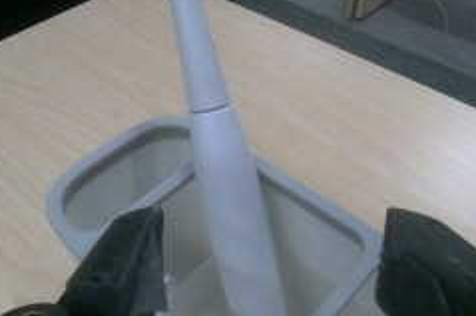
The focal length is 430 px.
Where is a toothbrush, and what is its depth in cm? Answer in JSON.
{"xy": [222, 158], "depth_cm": 15.6}
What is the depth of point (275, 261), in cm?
18.3
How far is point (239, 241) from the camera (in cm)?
16.9
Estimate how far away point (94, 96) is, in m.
0.384
